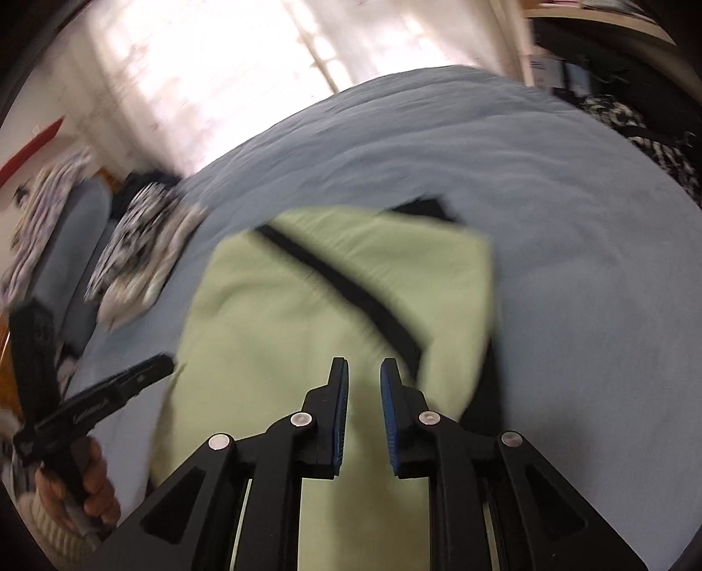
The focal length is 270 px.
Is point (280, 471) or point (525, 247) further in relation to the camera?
point (525, 247)

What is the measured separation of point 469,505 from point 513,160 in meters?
0.380

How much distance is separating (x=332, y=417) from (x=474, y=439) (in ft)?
0.152

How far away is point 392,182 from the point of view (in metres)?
0.349

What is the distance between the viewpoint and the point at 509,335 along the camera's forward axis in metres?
0.177

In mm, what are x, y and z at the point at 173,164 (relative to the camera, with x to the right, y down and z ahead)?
(-1124, -843, 1255)

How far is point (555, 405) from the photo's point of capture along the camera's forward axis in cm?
13.5

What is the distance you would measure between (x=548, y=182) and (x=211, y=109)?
5.077 ft

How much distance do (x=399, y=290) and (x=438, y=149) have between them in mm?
293

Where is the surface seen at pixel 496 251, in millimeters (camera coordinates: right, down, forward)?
(132, -45, 222)

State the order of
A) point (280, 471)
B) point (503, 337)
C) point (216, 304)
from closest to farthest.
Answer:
point (280, 471) < point (503, 337) < point (216, 304)

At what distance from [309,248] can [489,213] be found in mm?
192

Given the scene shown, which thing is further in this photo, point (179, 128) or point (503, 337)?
point (179, 128)

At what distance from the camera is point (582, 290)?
0.164m

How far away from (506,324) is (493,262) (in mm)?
64

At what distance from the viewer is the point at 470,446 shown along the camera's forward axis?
67 millimetres

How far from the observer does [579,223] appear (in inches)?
7.63

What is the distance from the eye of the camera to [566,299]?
0.168 m

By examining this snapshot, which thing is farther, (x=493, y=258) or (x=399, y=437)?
(x=493, y=258)

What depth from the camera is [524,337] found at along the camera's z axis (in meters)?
0.172

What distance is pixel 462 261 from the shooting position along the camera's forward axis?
197 mm

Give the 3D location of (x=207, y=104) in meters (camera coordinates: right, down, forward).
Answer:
(-0.779, -1.042, 1.000)

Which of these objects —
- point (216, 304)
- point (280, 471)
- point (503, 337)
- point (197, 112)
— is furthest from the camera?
point (197, 112)
